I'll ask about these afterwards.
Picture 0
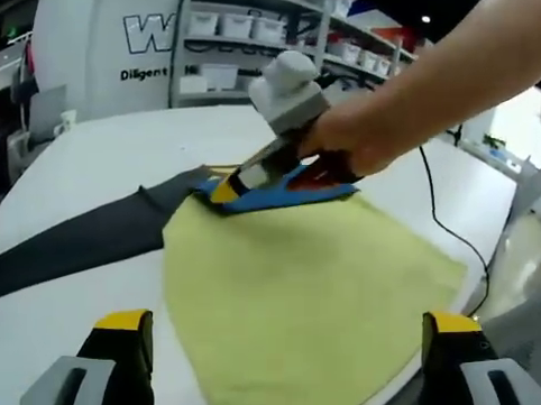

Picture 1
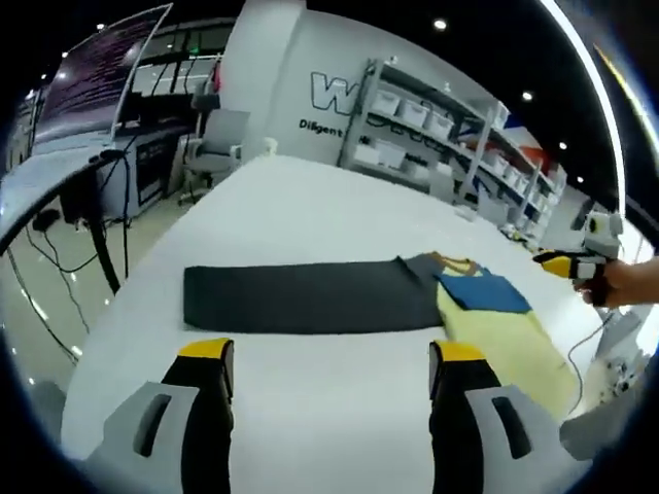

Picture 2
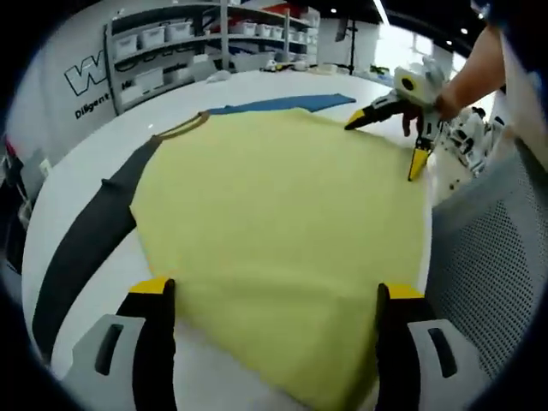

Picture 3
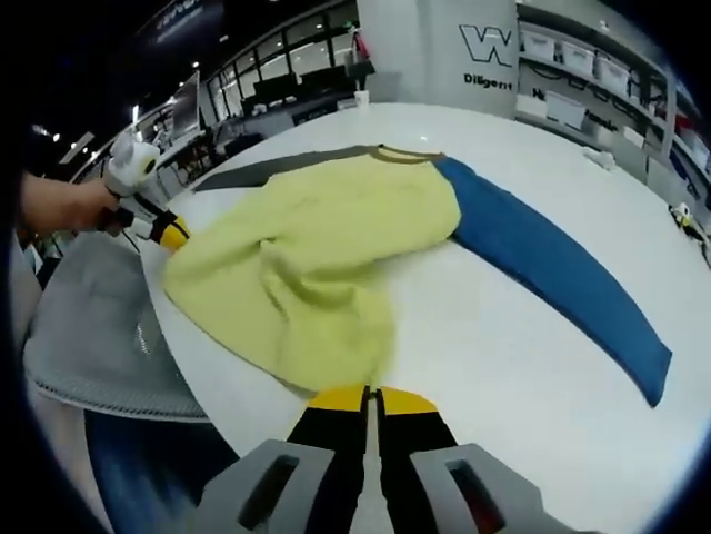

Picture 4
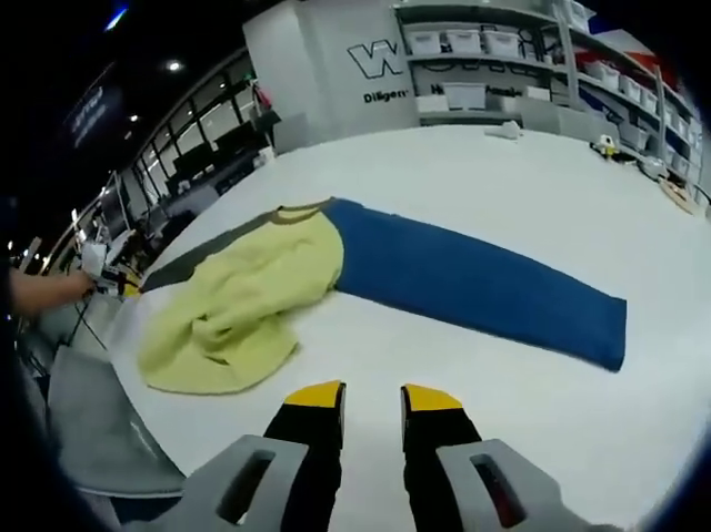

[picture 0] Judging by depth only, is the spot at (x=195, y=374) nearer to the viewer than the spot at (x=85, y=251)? Yes
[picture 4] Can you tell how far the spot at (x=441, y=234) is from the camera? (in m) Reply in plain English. The distance from the camera to the spot at (x=441, y=234) comes out to 0.273 m.
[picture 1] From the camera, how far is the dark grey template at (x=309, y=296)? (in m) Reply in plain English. Measured from the camera, the dark grey template at (x=309, y=296) is 0.243 m away.
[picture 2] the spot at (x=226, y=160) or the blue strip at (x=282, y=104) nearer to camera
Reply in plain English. When the spot at (x=226, y=160) and the blue strip at (x=282, y=104) are compared by distance to the camera, the closer is the spot at (x=226, y=160).
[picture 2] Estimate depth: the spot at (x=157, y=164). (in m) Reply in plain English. The spot at (x=157, y=164) lies at roughly 0.214 m from the camera.
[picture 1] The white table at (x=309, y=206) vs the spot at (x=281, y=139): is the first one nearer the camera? Yes
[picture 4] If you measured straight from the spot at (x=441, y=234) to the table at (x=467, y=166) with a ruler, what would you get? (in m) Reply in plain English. The distance separating the spot at (x=441, y=234) and the table at (x=467, y=166) is roughly 0.271 m.
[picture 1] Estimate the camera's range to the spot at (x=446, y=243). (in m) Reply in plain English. The camera sees the spot at (x=446, y=243) at a depth of 0.544 m.
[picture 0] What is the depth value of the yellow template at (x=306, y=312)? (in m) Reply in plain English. The distance from the camera to the yellow template at (x=306, y=312) comes out to 0.208 m.
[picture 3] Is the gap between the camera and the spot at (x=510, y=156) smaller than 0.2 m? No
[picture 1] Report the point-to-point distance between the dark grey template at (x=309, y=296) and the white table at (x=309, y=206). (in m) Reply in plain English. The distance of the dark grey template at (x=309, y=296) from the white table at (x=309, y=206) is about 0.278 m.
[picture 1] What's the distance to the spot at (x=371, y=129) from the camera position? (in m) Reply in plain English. The distance from the camera to the spot at (x=371, y=129) comes out to 2.420 m.
